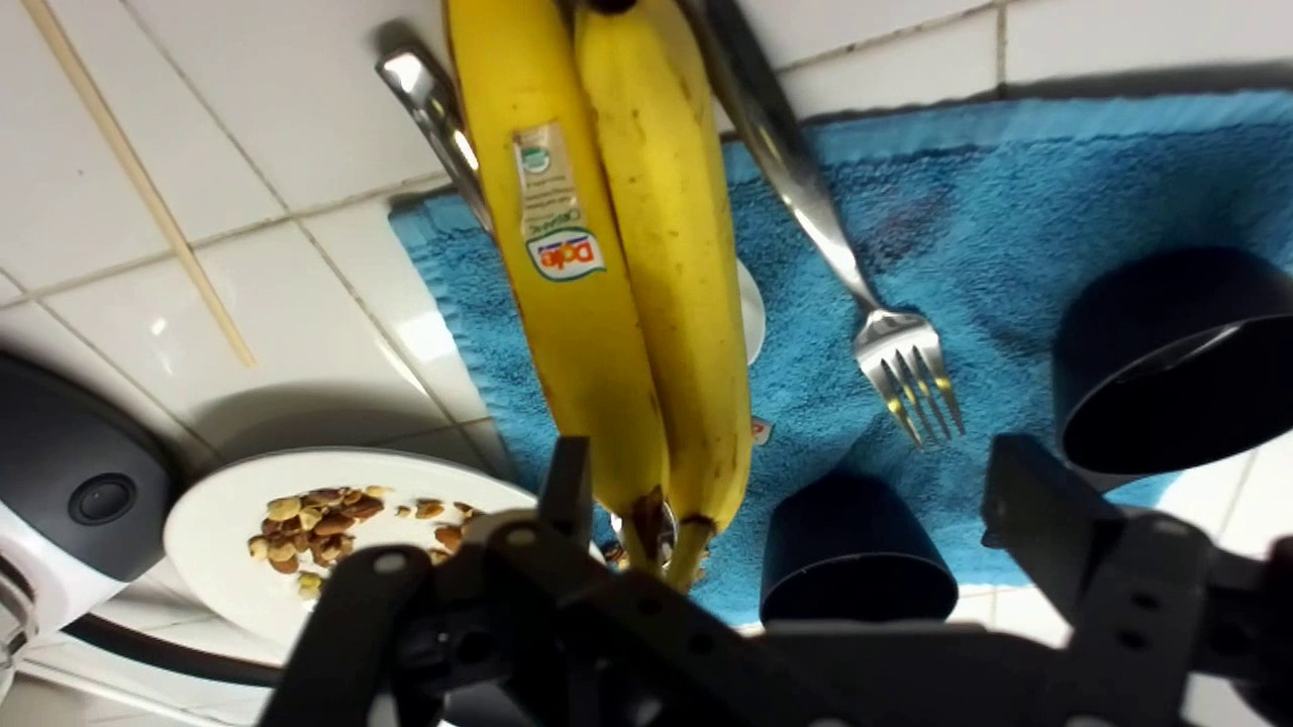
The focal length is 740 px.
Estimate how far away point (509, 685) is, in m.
0.114
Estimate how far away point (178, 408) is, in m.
0.313
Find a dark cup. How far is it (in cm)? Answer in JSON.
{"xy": [832, 526], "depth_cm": 30.8}
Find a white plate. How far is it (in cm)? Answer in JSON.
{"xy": [239, 587], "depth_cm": 38.0}
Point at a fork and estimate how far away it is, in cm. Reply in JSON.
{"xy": [895, 344], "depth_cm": 27.1}
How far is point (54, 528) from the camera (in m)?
0.297
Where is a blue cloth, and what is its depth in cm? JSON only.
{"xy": [1007, 195], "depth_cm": 23.2}
